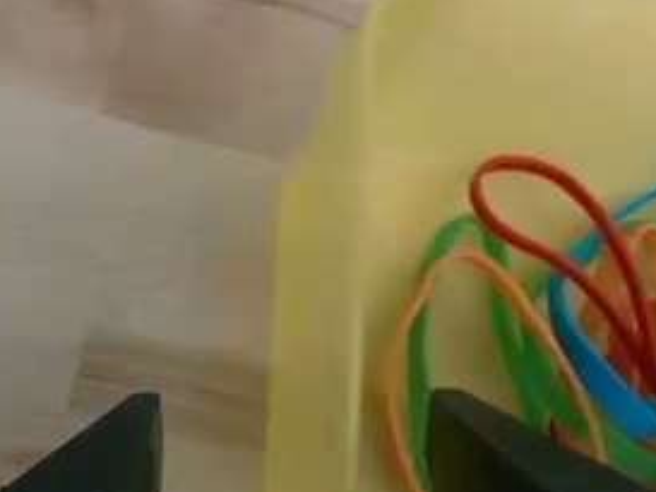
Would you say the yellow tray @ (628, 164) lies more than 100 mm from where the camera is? yep
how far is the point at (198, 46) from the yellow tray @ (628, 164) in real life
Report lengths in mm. 108 mm
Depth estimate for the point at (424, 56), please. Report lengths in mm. 187 mm
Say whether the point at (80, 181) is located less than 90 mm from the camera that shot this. nope
